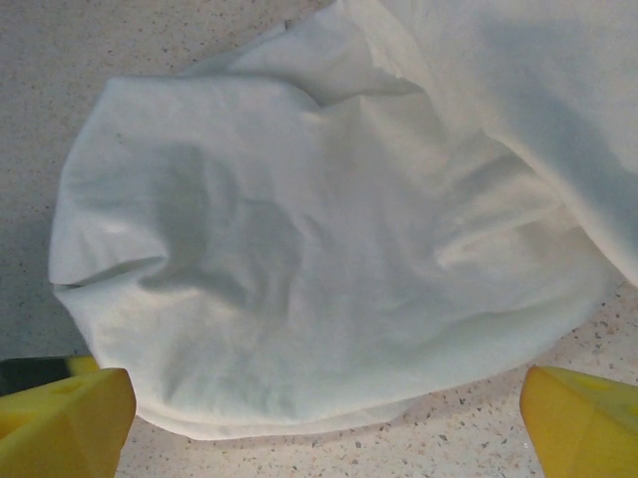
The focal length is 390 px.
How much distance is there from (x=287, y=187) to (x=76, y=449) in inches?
7.02

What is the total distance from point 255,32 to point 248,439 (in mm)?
294

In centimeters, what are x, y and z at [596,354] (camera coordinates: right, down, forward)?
(13.6, 5.5, 18.9)

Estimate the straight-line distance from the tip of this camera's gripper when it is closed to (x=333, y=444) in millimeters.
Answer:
167

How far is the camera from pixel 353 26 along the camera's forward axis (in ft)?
0.778

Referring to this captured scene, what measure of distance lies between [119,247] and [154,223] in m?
0.023

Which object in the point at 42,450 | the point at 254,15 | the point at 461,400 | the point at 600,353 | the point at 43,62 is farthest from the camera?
the point at 43,62

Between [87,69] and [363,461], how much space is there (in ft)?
1.349

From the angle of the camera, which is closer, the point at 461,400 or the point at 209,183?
the point at 461,400

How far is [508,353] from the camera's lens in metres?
0.187

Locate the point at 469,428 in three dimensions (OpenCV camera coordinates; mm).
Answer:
(80, 100, 208)

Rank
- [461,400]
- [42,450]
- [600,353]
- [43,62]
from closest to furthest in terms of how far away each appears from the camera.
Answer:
1. [42,450]
2. [600,353]
3. [461,400]
4. [43,62]

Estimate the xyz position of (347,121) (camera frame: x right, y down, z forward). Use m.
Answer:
(0.016, -0.072, 0.231)

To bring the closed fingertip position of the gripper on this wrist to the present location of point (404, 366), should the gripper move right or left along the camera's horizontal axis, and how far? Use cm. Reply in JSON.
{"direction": "right", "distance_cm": 4.1}

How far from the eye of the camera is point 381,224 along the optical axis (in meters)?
0.223

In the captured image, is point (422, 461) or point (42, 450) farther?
point (422, 461)

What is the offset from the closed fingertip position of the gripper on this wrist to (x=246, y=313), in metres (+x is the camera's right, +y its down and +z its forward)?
(-0.042, 0.004, 0.122)

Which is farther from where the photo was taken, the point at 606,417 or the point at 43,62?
the point at 43,62

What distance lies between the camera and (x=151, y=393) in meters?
0.203

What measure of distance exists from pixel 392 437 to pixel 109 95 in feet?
0.843

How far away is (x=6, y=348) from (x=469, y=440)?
0.412m

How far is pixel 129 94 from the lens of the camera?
0.737 feet

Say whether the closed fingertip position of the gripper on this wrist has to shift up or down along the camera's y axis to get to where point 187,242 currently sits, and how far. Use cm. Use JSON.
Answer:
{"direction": "up", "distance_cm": 3.5}

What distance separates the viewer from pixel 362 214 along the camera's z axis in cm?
22.8

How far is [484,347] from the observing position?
0.624 feet

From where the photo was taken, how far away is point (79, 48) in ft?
1.241

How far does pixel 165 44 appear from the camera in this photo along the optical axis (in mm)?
331
